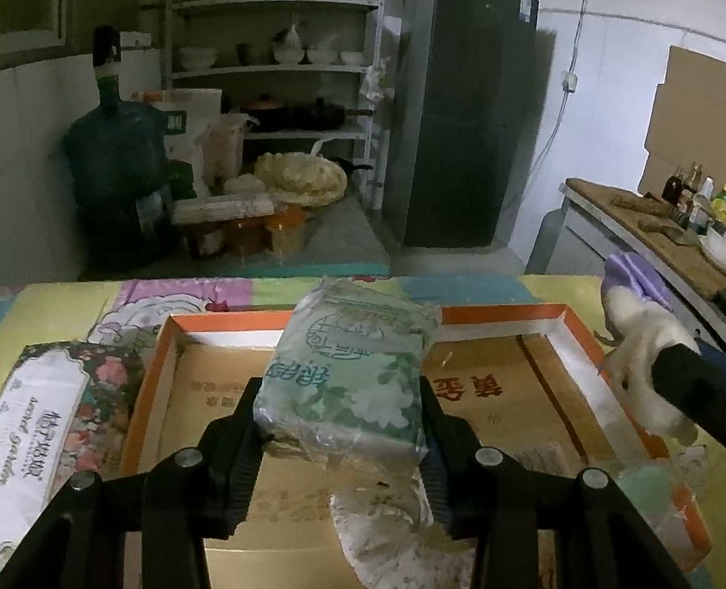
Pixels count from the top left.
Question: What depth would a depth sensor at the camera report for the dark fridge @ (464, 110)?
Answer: Around 158.8cm.

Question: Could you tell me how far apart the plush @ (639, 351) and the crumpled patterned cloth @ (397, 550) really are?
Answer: Estimated: 12.2cm.

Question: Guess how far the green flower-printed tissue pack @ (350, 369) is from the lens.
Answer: It's about 10.6cm away.

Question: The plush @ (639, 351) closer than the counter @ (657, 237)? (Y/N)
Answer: Y

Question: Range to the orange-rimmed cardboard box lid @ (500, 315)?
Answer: Its depth is about 26.4cm.

